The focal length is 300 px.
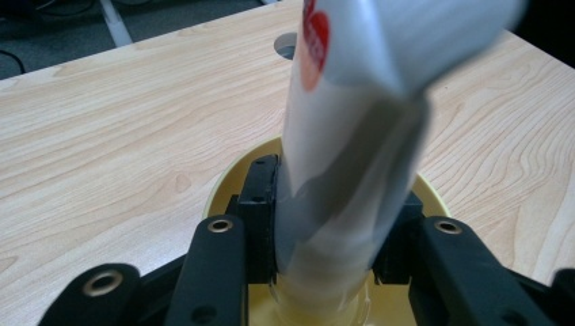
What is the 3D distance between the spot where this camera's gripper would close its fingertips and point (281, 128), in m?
0.142

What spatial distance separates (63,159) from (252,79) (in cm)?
16.8

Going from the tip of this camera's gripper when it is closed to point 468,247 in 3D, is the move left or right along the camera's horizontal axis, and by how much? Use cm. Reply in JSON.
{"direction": "right", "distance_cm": 2.9}

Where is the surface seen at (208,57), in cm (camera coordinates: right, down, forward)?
(-8.0, -10.6, 29.4)

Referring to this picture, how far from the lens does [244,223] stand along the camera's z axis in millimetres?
75

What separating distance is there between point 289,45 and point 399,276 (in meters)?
0.283

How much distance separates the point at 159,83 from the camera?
269 millimetres

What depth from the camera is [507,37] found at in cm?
35.2

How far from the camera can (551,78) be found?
0.315 meters

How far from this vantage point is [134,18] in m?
1.402

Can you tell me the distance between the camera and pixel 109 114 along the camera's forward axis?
0.246m

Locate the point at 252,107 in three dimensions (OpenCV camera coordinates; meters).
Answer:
(-0.031, -0.049, 0.261)

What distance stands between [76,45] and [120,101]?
4.491ft

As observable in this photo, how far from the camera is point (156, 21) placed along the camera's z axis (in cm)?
140.2

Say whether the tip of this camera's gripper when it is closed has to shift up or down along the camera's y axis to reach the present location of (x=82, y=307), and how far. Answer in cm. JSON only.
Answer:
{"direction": "down", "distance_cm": 1.8}

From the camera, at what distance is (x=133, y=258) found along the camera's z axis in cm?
18.4

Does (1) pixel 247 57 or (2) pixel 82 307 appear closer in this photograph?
(2) pixel 82 307

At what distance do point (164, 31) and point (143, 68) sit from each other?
1.281 m

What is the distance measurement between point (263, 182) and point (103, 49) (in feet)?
4.986

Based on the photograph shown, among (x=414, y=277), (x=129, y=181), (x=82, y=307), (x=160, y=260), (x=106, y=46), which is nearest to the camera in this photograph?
(x=82, y=307)

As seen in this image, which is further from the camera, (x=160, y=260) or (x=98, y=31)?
(x=98, y=31)

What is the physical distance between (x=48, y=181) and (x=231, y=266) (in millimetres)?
220

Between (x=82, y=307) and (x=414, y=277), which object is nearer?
(x=82, y=307)

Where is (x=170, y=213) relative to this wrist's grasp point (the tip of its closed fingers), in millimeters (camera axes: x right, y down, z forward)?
(-90, 27, 88)

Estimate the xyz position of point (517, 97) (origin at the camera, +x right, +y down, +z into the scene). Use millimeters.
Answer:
(231, -67, 294)

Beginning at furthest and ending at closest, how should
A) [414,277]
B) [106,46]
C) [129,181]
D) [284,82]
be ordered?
[106,46] → [284,82] → [129,181] → [414,277]

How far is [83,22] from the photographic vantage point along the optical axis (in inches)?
53.78
